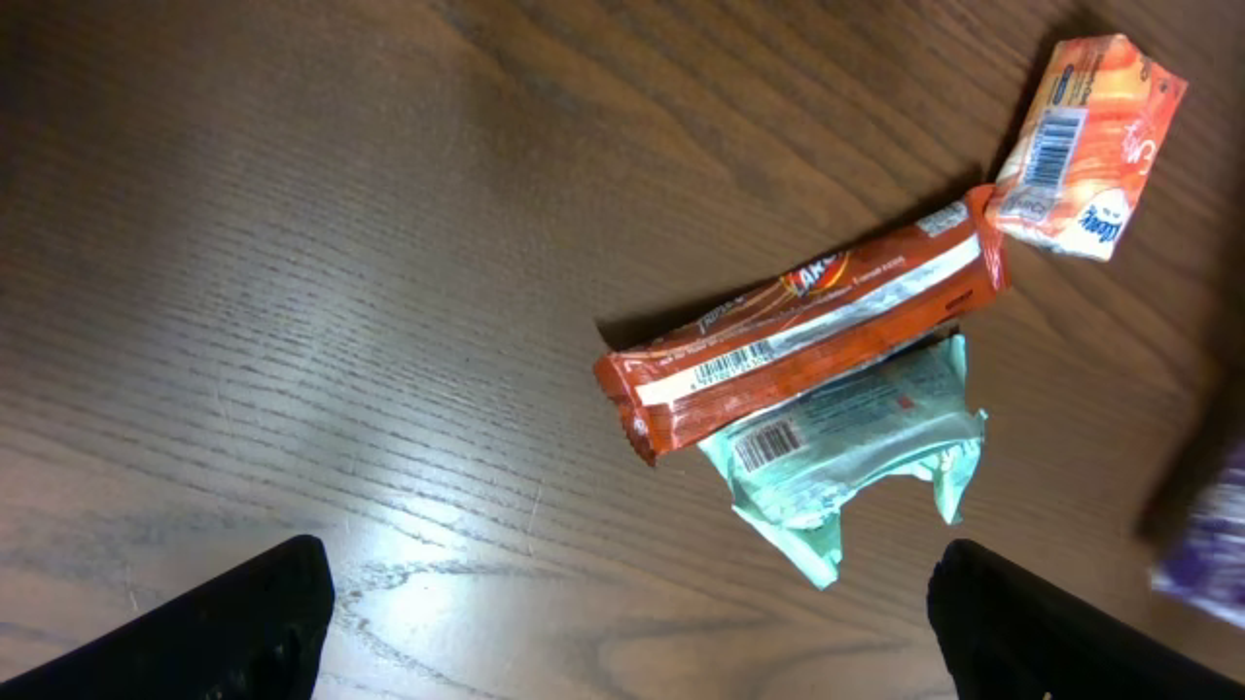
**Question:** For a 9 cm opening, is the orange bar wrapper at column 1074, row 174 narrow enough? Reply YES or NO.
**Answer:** YES

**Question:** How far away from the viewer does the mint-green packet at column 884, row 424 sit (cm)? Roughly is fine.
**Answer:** Its depth is about 24 cm.

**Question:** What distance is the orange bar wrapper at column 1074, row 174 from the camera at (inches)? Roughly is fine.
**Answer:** 9 in from the camera.

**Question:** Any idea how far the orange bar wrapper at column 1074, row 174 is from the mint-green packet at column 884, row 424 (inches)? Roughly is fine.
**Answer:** Roughly 5 in in a straight line.

